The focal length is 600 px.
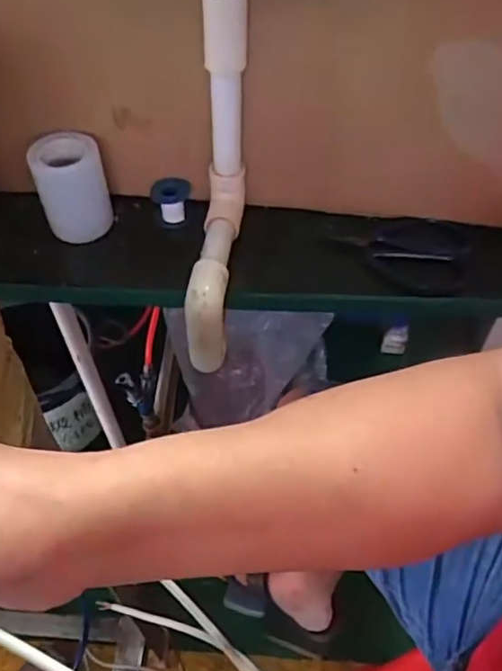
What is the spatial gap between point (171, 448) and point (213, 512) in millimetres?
32

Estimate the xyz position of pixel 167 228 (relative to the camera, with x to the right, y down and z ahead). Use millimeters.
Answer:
(-67, -79, 497)

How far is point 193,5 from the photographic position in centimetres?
39.3

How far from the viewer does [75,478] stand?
0.221 meters

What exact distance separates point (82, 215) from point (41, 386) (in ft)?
1.984

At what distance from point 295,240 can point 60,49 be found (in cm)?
20.1

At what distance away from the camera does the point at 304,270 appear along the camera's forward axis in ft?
1.545

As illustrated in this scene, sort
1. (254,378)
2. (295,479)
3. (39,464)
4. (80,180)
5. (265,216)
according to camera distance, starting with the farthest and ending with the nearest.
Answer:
(254,378)
(265,216)
(80,180)
(295,479)
(39,464)

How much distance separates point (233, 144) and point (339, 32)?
3.81 inches

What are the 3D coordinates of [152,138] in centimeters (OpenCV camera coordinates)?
(-7.3, -13.8, 47.4)

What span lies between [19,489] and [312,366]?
1.020 meters

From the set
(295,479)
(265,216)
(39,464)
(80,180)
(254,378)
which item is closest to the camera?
(39,464)

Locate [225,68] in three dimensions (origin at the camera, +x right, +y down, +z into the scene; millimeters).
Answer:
(-16, -156, 403)

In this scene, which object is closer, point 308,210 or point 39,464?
point 39,464

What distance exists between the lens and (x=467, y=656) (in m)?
0.416

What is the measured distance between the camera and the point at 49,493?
213 millimetres

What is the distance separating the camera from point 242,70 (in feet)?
1.330

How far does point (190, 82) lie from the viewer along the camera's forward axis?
43.6cm

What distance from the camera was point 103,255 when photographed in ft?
1.607

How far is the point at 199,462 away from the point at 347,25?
0.280 m

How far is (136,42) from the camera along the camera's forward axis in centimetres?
41.6

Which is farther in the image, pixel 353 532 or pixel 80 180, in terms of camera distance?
pixel 80 180

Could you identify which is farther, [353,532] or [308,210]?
[308,210]
